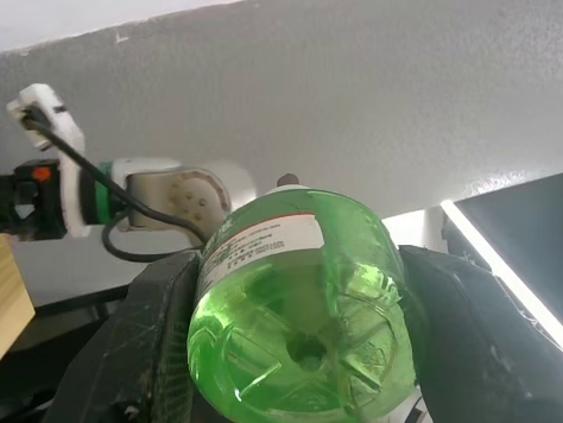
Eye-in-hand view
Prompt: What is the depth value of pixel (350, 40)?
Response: 25.6 in.

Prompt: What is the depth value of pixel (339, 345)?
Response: 3.1 in.

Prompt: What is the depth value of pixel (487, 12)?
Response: 26.7 in.

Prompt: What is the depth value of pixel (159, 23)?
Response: 22.9 in.

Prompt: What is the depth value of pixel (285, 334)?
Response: 3.1 in.

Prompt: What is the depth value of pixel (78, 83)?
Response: 23.5 in.

